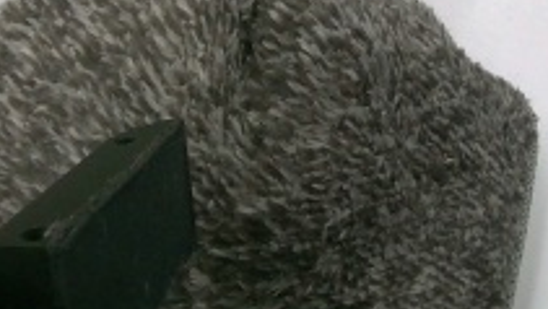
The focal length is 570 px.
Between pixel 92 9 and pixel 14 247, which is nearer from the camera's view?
pixel 14 247

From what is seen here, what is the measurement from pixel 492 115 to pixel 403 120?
0.030 meters

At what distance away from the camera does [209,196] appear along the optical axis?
0.365 feet

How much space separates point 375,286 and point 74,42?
0.083m

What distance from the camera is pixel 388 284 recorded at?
4.71 inches

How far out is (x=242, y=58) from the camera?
121 millimetres

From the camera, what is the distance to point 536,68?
183mm

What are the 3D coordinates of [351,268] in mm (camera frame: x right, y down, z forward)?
(16, 23, 115)

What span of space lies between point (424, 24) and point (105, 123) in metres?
0.071

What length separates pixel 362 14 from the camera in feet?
0.365

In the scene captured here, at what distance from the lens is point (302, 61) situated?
0.108 m

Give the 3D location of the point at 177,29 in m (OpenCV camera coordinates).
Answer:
(-0.019, -0.025, 0.117)

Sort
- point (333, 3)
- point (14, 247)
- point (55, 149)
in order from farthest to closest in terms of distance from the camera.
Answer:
point (55, 149) → point (333, 3) → point (14, 247)

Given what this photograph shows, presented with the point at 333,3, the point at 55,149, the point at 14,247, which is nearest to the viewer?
the point at 14,247

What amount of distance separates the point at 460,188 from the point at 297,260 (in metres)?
0.043

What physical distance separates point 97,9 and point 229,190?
0.169ft

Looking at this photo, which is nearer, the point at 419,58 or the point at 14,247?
the point at 14,247

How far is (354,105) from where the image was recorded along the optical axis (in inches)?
4.28

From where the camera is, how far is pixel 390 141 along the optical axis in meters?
0.111

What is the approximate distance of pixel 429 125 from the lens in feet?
0.392

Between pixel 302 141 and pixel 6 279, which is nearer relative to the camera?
pixel 6 279

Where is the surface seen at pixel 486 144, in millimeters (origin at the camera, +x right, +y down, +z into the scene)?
(51, -2, 130)

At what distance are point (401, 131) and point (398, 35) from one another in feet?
0.070
